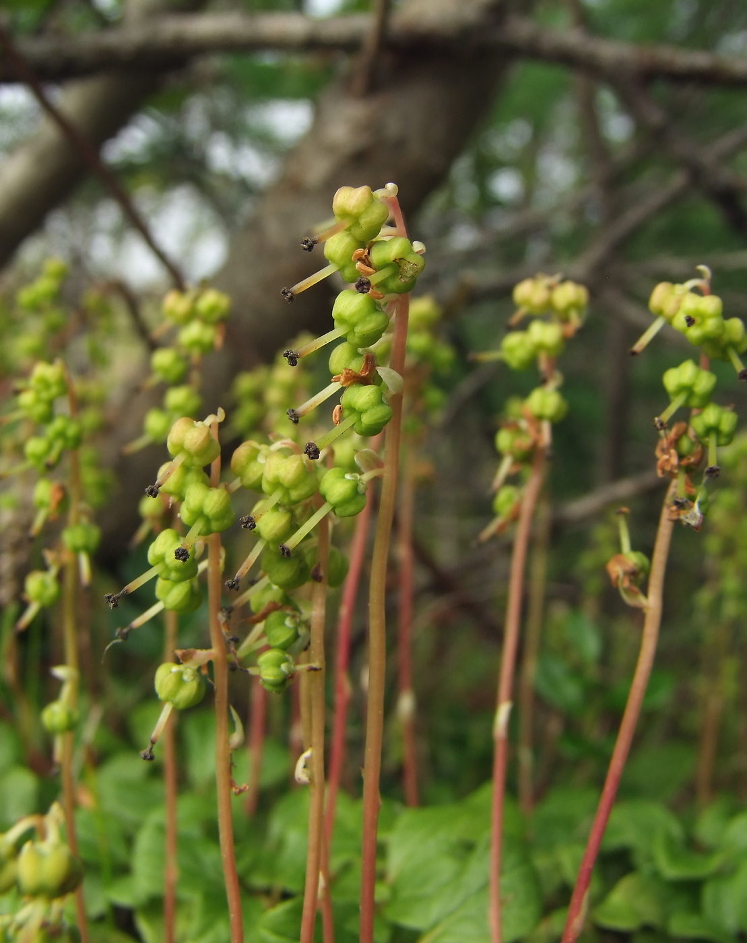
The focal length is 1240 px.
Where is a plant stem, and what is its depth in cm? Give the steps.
Location: (405, 632)
Edge pixels: (403, 448), (409, 804)
Span in pixels = √((409 − 403)² + (804 − 448)²) = 356 px
Real span ≈ 6.3 cm
Distance from the camera = focal length × real span ÷ span in pixels = 1240 × 6.3 ÷ 356 = 21.9 cm
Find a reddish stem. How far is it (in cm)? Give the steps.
Location: (344, 662)
Edge pixels: (327, 846), (370, 487)
Span in pixels = √((370 − 327)² + (846 − 487)²) = 362 px
Real span ≈ 5.6 cm
Distance from the camera = focal length × real span ÷ span in pixels = 1240 × 5.6 ÷ 362 = 19.2 cm
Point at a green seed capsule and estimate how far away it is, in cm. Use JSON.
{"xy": [48, 869], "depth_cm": 12.9}
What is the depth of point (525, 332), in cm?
17.8
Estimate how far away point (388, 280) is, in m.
0.136
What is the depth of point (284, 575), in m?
0.143
